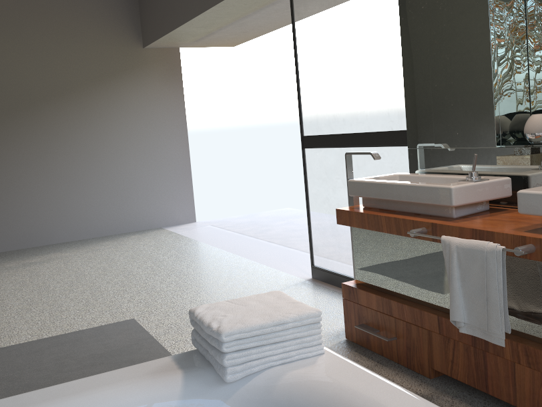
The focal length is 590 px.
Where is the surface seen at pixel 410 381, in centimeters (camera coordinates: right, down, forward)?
(61, 78, 265)

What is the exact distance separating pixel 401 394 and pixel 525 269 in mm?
993

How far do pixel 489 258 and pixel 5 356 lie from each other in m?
2.69

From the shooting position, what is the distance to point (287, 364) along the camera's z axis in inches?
65.4

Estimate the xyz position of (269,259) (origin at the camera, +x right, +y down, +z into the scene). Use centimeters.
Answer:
(-2, 50, 530)

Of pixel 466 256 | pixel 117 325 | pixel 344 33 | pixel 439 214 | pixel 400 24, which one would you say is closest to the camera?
pixel 466 256

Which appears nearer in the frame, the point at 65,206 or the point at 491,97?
the point at 491,97

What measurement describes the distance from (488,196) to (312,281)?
2.08 metres

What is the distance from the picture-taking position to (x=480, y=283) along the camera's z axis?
2.19 m

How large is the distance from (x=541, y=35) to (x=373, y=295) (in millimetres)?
1438

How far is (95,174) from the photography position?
728 centimetres

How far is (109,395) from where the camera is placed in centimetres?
157

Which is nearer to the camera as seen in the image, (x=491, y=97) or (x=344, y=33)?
(x=491, y=97)

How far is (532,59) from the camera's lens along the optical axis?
2.75 m

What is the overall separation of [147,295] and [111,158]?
132 inches

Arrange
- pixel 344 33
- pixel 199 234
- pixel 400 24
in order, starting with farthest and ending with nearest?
pixel 199 234 → pixel 344 33 → pixel 400 24

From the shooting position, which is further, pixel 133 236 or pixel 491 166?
pixel 133 236

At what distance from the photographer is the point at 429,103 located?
307 cm

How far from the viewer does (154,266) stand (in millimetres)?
5418

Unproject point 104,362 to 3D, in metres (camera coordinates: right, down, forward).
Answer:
(-0.88, 0.84, 3.16)

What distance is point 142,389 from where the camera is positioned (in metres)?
1.60

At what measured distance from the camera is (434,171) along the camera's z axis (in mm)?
3113

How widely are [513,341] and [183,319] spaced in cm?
215
